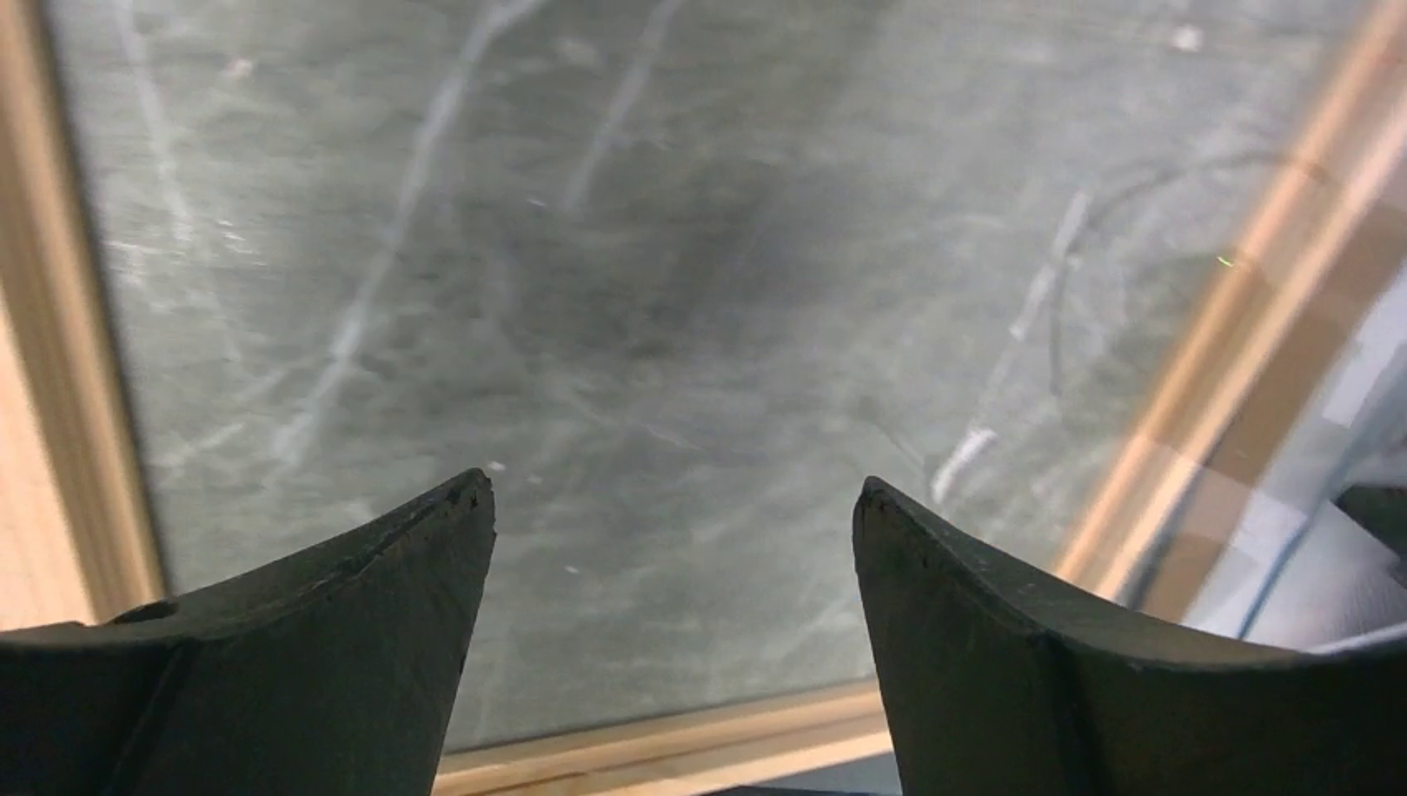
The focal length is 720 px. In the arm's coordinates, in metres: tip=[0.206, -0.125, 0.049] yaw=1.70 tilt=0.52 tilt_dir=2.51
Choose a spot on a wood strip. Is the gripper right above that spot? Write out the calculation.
Wood strip: at (80, 571)
Spot straight below the gripper: (619, 395)
Gap right in the picture ≈ -0.114 m
Gap up in the picture ≈ -0.008 m
Picture right, in the arm's axes = (cos(yaw), sin(yaw)) = (cos(1.70), sin(1.70)) = (-0.129, 0.992)
Picture up, in the arm's axes = (-sin(yaw), cos(yaw)) = (-0.992, -0.129)
Move = gap right × picture right + gap up × picture up = -0.114 × (-0.129, 0.992) + (-0.008) × (-0.992, -0.129) = (0.023, -0.112) m
Goal = tip + move = (0.206, -0.125) + (0.023, -0.112) = (0.229, -0.237) m
Length of the move = √(0.023² + (-0.112)²) = 0.114 m
Lined up (within 0.02 m)? 0.114 ≥ 0.02, so no
